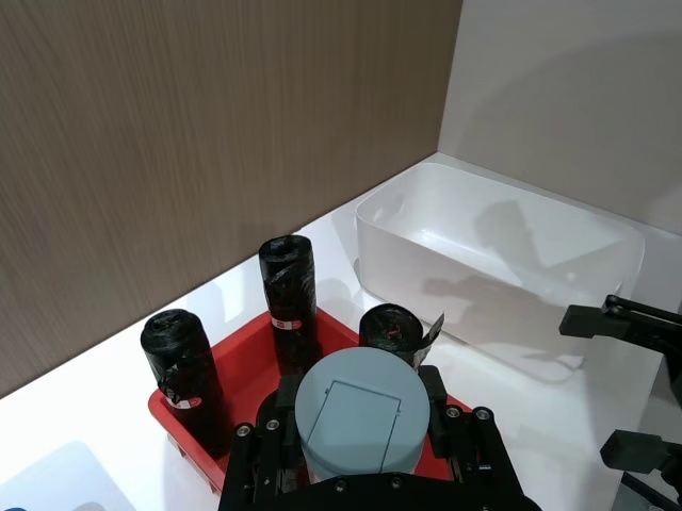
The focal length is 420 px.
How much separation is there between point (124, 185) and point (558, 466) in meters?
0.50

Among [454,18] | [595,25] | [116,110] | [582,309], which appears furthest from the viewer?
[454,18]

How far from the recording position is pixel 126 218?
445 millimetres

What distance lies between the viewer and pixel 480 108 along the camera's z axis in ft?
2.66

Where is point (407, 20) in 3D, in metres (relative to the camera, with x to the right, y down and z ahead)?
(0.101, -0.359, 0.655)

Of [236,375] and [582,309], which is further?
[236,375]

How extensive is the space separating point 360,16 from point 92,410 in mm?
580

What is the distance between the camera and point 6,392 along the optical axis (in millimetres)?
427

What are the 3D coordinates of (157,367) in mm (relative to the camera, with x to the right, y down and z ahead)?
(-129, 82, 289)

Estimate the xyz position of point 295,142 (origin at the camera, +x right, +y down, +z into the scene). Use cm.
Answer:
(-6.6, -15.0, 58.7)

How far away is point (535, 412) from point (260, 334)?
11.30 inches

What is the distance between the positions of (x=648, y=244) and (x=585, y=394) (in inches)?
14.23

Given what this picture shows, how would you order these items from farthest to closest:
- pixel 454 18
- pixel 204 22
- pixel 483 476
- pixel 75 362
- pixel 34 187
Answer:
pixel 454 18 > pixel 75 362 > pixel 204 22 > pixel 34 187 > pixel 483 476

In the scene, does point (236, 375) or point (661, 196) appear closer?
point (236, 375)

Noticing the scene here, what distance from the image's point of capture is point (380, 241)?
48.4 centimetres

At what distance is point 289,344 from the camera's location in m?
0.40

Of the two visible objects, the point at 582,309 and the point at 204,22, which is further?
the point at 204,22

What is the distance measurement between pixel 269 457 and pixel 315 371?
0.04 meters

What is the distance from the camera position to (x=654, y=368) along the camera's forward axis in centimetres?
46.6

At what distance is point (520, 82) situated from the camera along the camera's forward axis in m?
0.74

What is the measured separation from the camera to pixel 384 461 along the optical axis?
14.7 centimetres

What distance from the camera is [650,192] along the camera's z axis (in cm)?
68.2

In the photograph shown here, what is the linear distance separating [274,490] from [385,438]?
0.04 m
